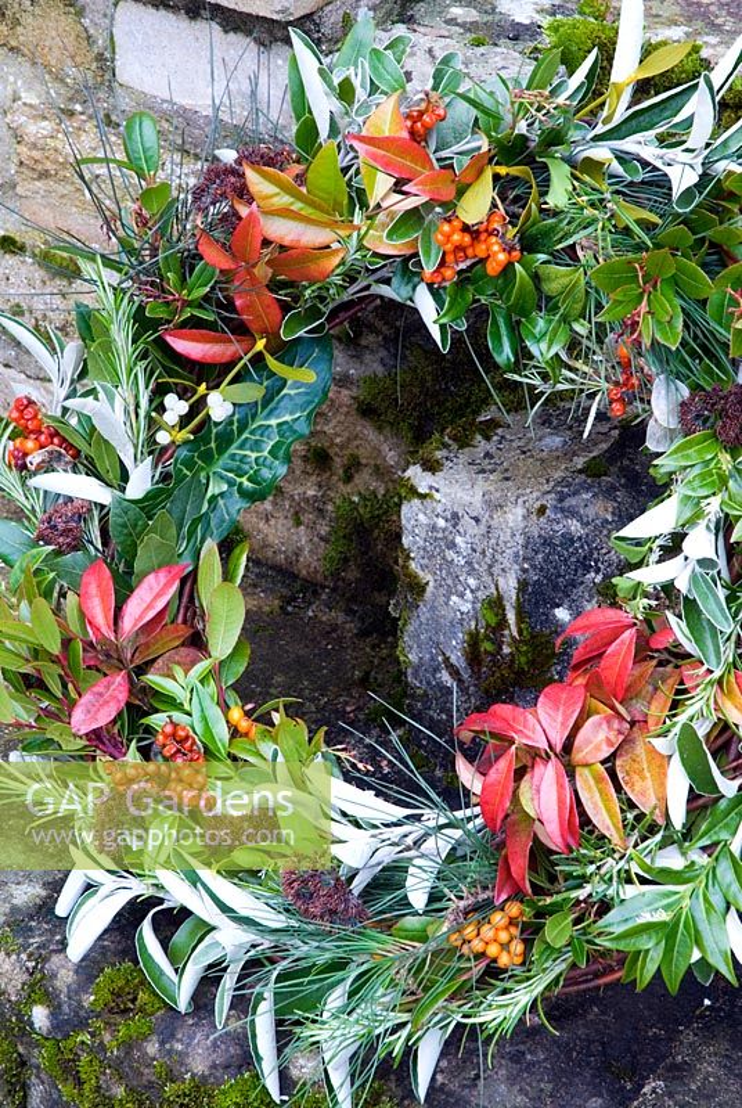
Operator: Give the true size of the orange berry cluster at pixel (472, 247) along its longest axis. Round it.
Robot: Measured along its longest side, the orange berry cluster at pixel (472, 247) is about 5 centimeters.
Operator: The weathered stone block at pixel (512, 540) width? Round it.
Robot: The breadth of the weathered stone block at pixel (512, 540) is about 14 centimeters.
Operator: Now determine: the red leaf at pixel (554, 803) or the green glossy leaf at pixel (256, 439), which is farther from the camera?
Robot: Of the two, the red leaf at pixel (554, 803) and the green glossy leaf at pixel (256, 439), the farther is the green glossy leaf.
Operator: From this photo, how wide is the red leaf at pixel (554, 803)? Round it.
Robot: Side to side, the width of the red leaf at pixel (554, 803) is about 2 centimeters.
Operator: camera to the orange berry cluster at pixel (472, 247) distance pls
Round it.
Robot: The orange berry cluster at pixel (472, 247) is at a depth of 102 centimeters.
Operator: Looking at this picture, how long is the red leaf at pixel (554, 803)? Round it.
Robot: Measured end to end, the red leaf at pixel (554, 803) is approximately 5 centimeters.
